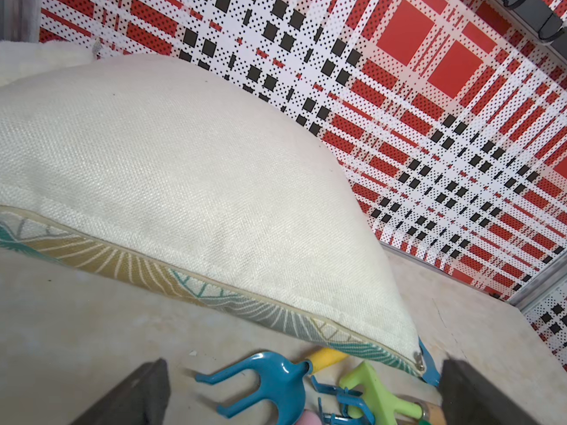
Prompt: If the gripper moves 230 millimetres forward, will its fingertips undershoot the cream pillow near (119, 167)? Reply YES or NO.
Response: NO.

Prompt: Moving the gripper left: does that take it toward the cream pillow near (119, 167)? Reply YES or NO.
Response: YES.

Prompt: Considering only up and down in the image, which one takes the gripper toward the cream pillow near (119, 167)?
Response: Up.

